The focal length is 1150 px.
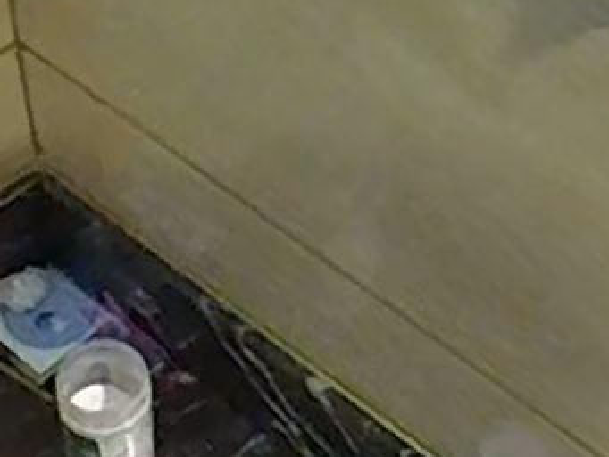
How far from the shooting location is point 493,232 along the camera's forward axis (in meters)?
0.59

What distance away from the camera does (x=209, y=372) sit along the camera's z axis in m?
0.87

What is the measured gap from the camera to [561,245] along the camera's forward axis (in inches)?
21.95

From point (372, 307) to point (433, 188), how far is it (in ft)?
0.37

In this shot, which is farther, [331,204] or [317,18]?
[331,204]

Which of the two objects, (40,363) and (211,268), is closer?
(211,268)

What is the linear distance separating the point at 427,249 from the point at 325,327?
12.4 centimetres

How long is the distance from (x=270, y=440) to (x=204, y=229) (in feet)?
0.57

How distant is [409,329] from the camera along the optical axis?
0.68 meters

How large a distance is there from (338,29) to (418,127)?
0.214 feet

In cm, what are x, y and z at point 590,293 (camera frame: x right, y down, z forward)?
(13.9, 3.2, 56.4)

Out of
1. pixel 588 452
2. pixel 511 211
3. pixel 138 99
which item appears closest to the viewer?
pixel 511 211

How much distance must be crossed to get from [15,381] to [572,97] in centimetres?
52.1

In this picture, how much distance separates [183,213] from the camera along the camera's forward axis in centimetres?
77.3

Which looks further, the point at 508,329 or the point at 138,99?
the point at 138,99

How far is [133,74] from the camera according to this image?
732 millimetres

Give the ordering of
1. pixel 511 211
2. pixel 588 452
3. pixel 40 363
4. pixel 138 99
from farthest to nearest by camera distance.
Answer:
1. pixel 40 363
2. pixel 138 99
3. pixel 588 452
4. pixel 511 211

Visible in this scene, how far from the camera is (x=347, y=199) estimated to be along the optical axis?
2.164 ft

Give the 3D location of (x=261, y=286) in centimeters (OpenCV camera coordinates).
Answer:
(-2.8, 3.8, 75.7)

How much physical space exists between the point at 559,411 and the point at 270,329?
0.22 m

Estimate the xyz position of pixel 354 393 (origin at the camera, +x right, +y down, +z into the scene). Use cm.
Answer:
(3.2, 10.7, 74.7)

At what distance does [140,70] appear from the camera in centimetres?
72.6

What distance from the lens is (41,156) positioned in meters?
0.86
